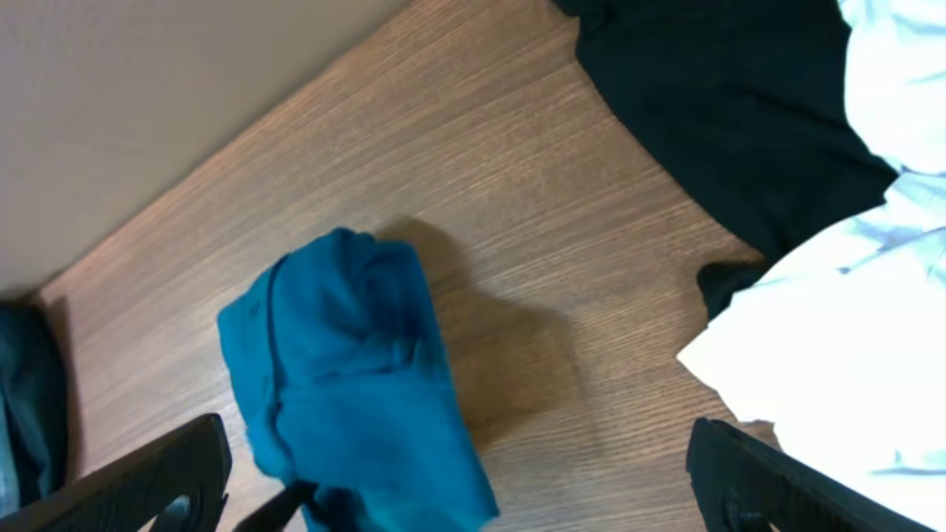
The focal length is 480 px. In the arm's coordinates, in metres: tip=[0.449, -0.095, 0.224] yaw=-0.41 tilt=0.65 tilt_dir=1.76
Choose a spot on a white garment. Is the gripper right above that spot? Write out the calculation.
White garment: at (819, 355)
Spot straight below the gripper: (612, 352)
Gap right in the image ≈ 0.106 m
Gap up in the image ≈ 0.005 m
Image right, in the arm's axes = (cos(yaw), sin(yaw)) = (cos(-0.41), sin(-0.41)) = (0.917, -0.399)
Image up, in the arm's axes = (-sin(yaw), cos(yaw)) = (0.399, 0.917)
Move = gap right × image right + gap up × image up = 0.106 × (0.917, -0.399) + 0.005 × (0.399, 0.917) = (0.099, -0.038) m
Target = tip + move = (0.449, -0.095) + (0.099, -0.038) = (0.548, -0.133) m
Distance to move = √(0.099² + (-0.038)²) = 0.106 m
Lined up (within 0.02 m)? 0.106 ≥ 0.02, so no
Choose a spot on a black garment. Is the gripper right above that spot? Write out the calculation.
Black garment: at (714, 71)
Spot straight below the gripper: (612, 352)
Gap right in the image ≈ 0.065 m
Gap up in the image ≈ 0.168 m
Image right, in the arm's axes = (cos(yaw), sin(yaw)) = (cos(-0.41), sin(-0.41)) = (0.917, -0.399)
Image up, in the arm's axes = (-sin(yaw), cos(yaw)) = (0.399, 0.917)
Move = gap right × image right + gap up × image up = 0.065 × (0.917, -0.399) + 0.168 × (0.399, 0.917) = (0.127, 0.128) m
Target = tip + move = (0.449, -0.095) + (0.127, 0.128) = (0.576, 0.033) m
Distance to move = √(0.127² + 0.128²) = 0.180 m
Lined up (within 0.02 m)? 0.180 ≥ 0.02, so no
